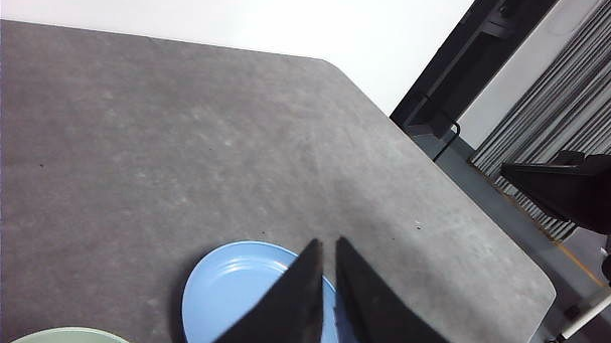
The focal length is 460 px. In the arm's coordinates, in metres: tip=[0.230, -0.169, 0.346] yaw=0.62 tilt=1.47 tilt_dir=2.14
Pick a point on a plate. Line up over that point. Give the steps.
Plate: pixel (237, 292)
Where the gripper would land: below the image
Error right in the image ≈ 0.043 m
Error up in the image ≈ 0.277 m
Image right, in the arm's axes = (cos(yaw), sin(yaw)) = (cos(0.62), sin(0.62)) = (0.814, 0.581)
Image up, in the arm's axes = (-sin(yaw), cos(yaw)) = (-0.581, 0.814)
Move = error right * image right + error up * image up = 0.043 * (0.814, 0.581) + 0.277 * (-0.581, 0.814) = (-0.126, 0.250) m
New position = tip + move = (0.230, -0.169) + (-0.126, 0.250) = (0.104, 0.081) m
Length of the move = sqrt((-0.126)^2 + 0.250^2) = 0.280 m
Lined up before the move (within 0.02 m)? 0.280 >= 0.02, so no
